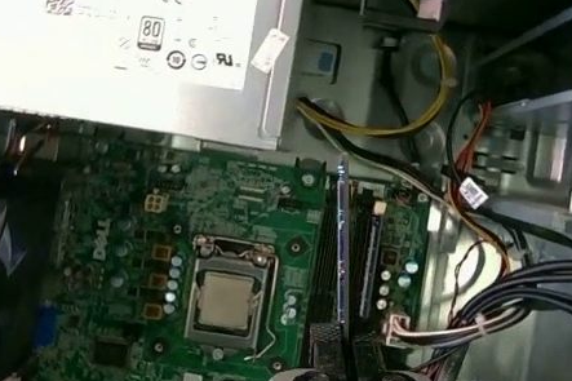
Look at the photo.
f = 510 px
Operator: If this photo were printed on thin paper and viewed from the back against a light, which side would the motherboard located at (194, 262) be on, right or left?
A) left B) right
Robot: B)
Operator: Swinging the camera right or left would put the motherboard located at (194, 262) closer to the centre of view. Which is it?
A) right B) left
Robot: B)
